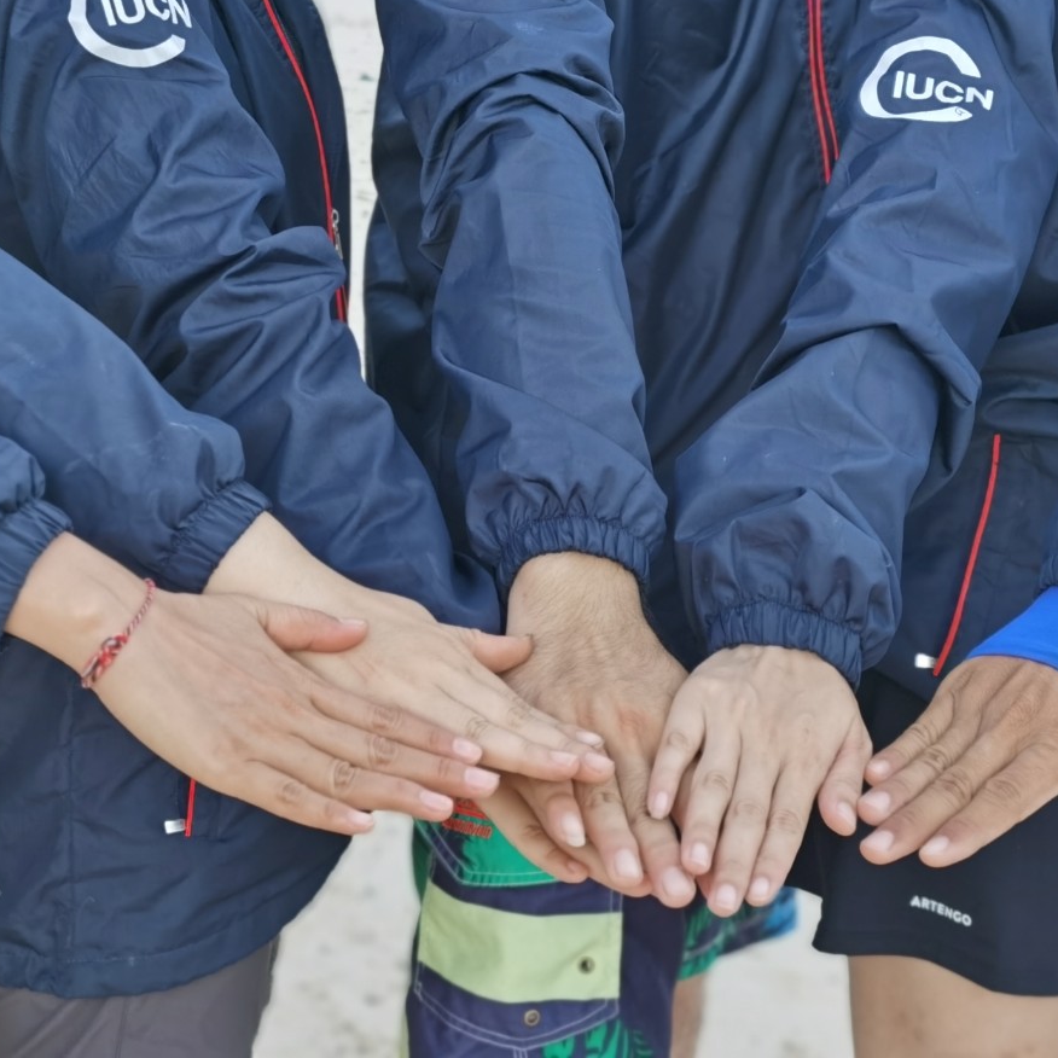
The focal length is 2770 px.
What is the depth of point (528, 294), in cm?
136.8
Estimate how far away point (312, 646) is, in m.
1.276
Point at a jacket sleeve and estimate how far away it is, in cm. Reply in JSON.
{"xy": [887, 301], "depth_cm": 136.1}
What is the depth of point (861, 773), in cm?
131.3
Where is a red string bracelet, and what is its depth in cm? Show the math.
Location: (115, 643)
Endpoints: (85, 686), (152, 581)
Apparent size = √((152 - 85)² + (686 - 581)²) = 125 px
Actual size ≈ 5.5 cm
Depth = focal length × actual size / apparent size = 2770 × 5.5 / 125 = 121.9 cm
